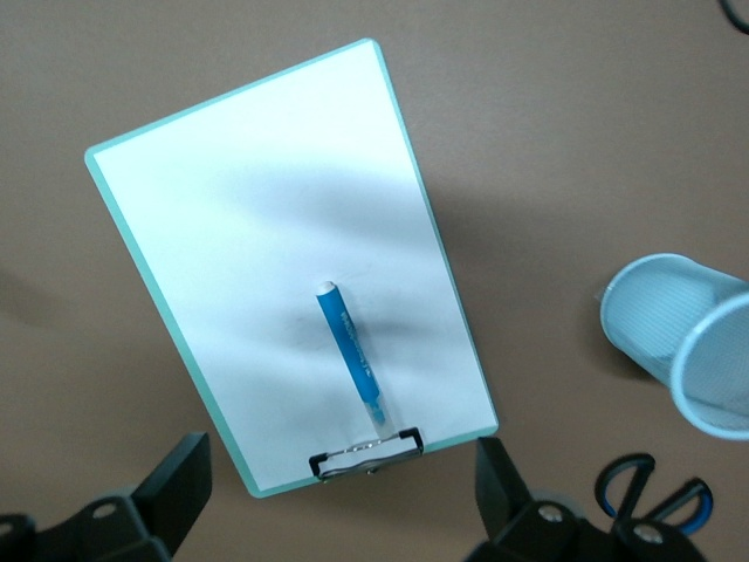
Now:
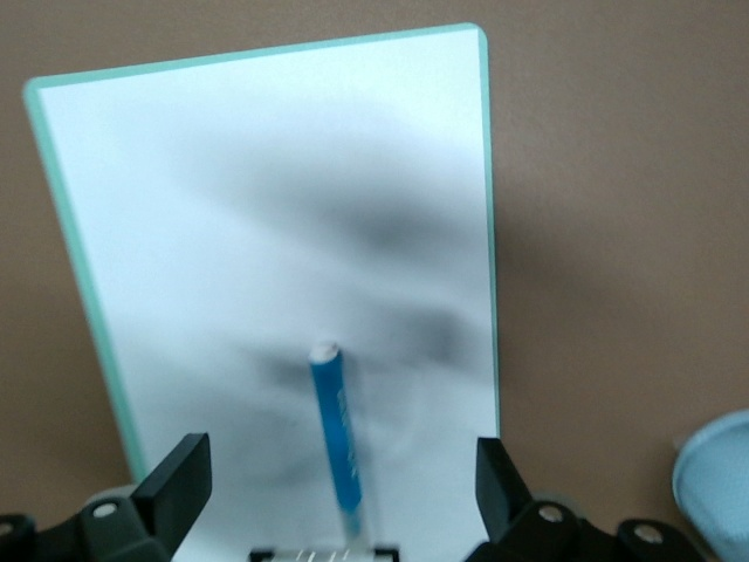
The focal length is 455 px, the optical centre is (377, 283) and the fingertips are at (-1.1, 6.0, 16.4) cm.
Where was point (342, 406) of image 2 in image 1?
[347, 324]
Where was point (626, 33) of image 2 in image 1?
[470, 18]
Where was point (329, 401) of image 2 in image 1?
[336, 321]
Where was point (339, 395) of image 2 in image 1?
[343, 315]
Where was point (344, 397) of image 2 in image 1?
[348, 317]
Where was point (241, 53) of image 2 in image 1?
[220, 97]
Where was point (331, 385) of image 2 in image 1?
[335, 309]
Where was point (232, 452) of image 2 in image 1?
[282, 394]
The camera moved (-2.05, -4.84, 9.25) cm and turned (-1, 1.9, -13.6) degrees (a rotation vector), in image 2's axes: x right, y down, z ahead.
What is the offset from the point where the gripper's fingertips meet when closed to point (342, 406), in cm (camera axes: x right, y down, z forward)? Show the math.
Match in image 1: (347, 324)
Lens distortion: small
Without the rotation = (347, 324) rotated by (1, -1.9, 13.6) degrees = (324, 306)
Disparity in y = 306 - 406 = -100 px
Pixels from centre = 306 - 283 = 23 px
Depth = (focal length * move down - pixels from centre * move ahead) / disparity = (455 * (-4.84) - 23 * 9.25) / (-100) = (-2202.2 - 212.75) / (-100) = -2414.95 / (-100) = 24.1 cm
Right of the camera = (x - centre x) * depth / focal length = (342 - 377) * 24.1 / 455 = -1.9 cm
Down from the camera = (y - centre y) * depth / focal length = (406 - 283) * 24.1 / 455 = 6.5 cm
From the fingertips = (right, down, depth) - fingertips = (-1.9, 6.5, 24.1) - (-1.1, 6.0, 16.4) = (-0.8, 0.5, 7.7) cm
Between the fingers? no
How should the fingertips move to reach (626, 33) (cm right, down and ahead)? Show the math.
Match in image 1: (470, 18)
Lens distortion: small
Without the rotation = (470, 18) rotated by (1, -1.9, 13.6) degrees = (516, 37)
Disparity in x = 516 - 626 = -110 px
Pixels from centre = 516 - 377 = 139 px
Depth = (focal length * move right - pixels from centre * move ahead) / disparity = (455 * (-2.05) - 139 * 9.25) / (-110) = (-932.75 - 1285.75) / (-110) = -2218.5 / (-110) = 20.2 cm
Right of the camera ~ 11.2 cm
Down from the camera ~ -11.2 cm
From the fingertips = (right, down, depth) - fingertips = (11.2, -11.2, 20.2) - (-1.1, 6.0, 16.4) = (12.3, -17.2, 3.8) cm
Between the fingers? no
